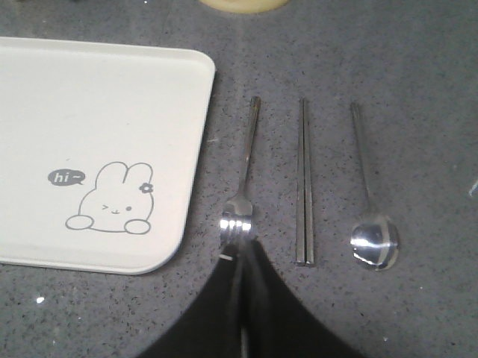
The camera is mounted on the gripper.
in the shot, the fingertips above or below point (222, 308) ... above
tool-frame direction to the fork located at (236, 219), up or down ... down
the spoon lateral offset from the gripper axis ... 105 millimeters to the right
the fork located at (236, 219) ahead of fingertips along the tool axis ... 170 millimeters
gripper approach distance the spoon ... 158 millimeters
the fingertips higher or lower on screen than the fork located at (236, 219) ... lower
